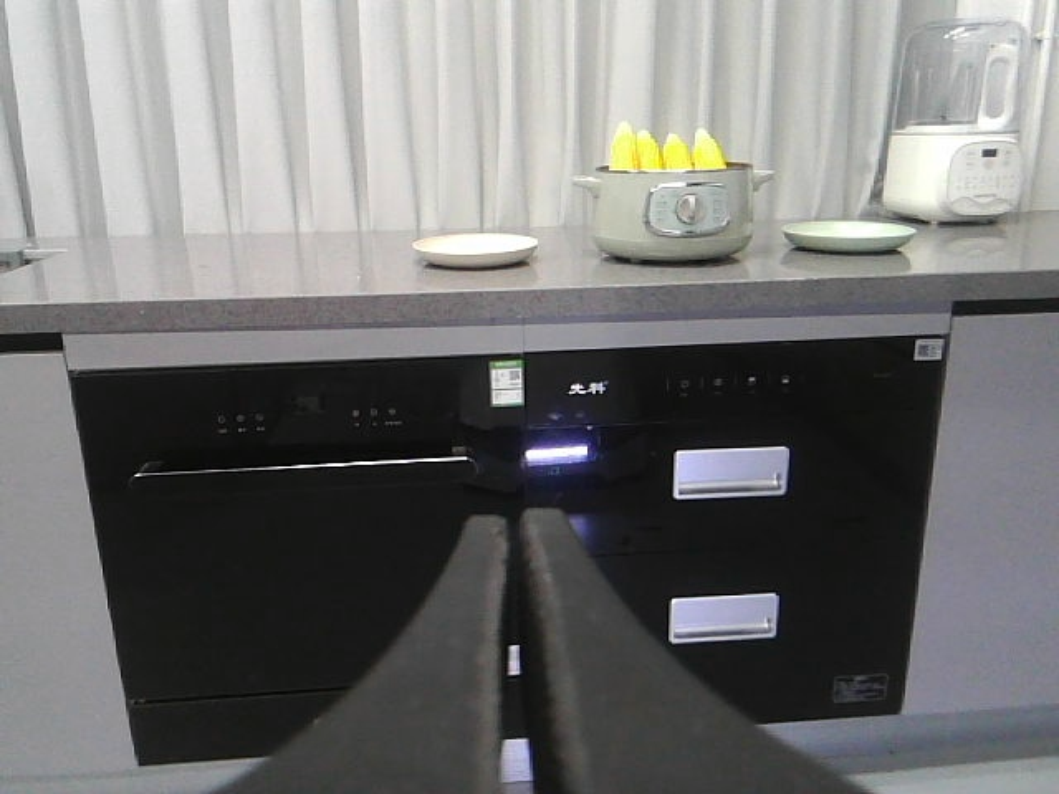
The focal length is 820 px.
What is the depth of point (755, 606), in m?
1.232
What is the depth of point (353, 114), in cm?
160.1
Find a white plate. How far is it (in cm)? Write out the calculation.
Location: (513, 252)
Endpoints: (416, 250), (533, 250)
Size in the image = 533 - 416 = 117 px
Real size ≈ 17.2 cm
Depth = focal length · real size / size in the image = 820 · 17.2 / 117 = 120.5 cm
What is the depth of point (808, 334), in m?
1.111
